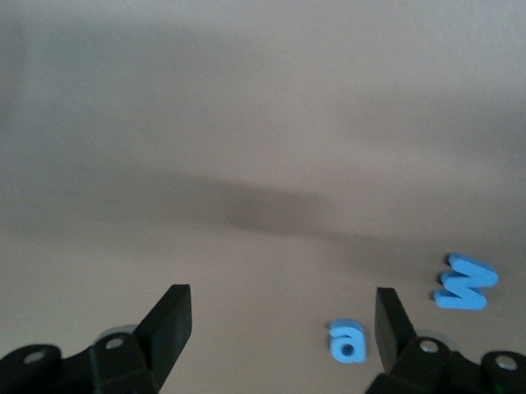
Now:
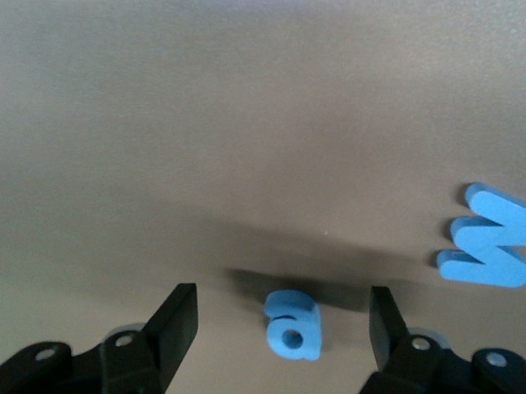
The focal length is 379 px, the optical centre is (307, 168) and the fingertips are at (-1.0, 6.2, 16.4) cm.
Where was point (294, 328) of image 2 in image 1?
[349, 343]
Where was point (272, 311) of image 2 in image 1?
[335, 333]
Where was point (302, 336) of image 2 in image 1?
[354, 348]
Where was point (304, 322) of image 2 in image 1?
[356, 339]
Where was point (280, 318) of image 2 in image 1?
[340, 337]
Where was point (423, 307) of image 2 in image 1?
[427, 324]
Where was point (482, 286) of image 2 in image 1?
[461, 310]
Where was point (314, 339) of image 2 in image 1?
[362, 349]
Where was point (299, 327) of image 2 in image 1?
[353, 342]
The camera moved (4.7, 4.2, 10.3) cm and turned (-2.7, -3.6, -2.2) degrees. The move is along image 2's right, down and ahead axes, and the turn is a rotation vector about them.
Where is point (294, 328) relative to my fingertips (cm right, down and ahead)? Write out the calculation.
Match in image 1: (349, 343)
Lens distortion: small
With the camera's turn undone = (349, 343) rotated by (2.7, 3.6, 2.2) degrees = (366, 325)
Shift in x = 366 - 294 = 72 px
Pixels from centre = 366 - 307 = 59 px
Depth = (focal length * move right - pixels from centre * move ahead) / shift = (379 * 4.7 - 59 * 10.3) / 72 = (1781.3 - 607.7) / 72 = 1173.6 / 72 = 16.3 cm
Right of the camera = (x - centre x) * depth / focal length = (294 - 307) * 16.3 / 379 = -0.6 cm
Down from the camera = (y - centre y) * depth / focal length = (328 - 168) * 16.3 / 379 = 6.9 cm
From the fingertips = (right, down, depth) - fingertips = (-0.6, 6.9, 16.3) - (-1.0, 6.2, 16.4) = (0.4, 0.7, -0.1) cm
Would the fingertips close on that exact spot? yes
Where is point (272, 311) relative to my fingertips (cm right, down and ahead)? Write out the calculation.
Match in image 1: (335, 333)
Lens distortion: small
With the camera's turn undone = (335, 333) rotated by (2.7, 3.6, 2.2) degrees = (352, 314)
Shift in x = 352 - 272 = 80 px
Pixels from centre = 352 - 307 = 45 px
Depth = (focal length * move right - pixels from centre * move ahead) / shift = (379 * 4.7 - 45 * 10.3) / 80 = (1781.3 - 463.5) / 80 = 1317.8 / 80 = 16.5 cm
Right of the camera = (x - centre x) * depth / focal length = (272 - 307) * 16.5 / 379 = -1.5 cm
Down from the camera = (y - centre y) * depth / focal length = (311 - 168) * 16.5 / 379 = 6.2 cm
From the fingertips = (right, down, depth) - fingertips = (-1.5, 6.2, 16.5) - (-1.0, 6.2, 16.4) = (-0.5, 0.0, 0.1) cm
Would the fingertips close on that exact spot? yes
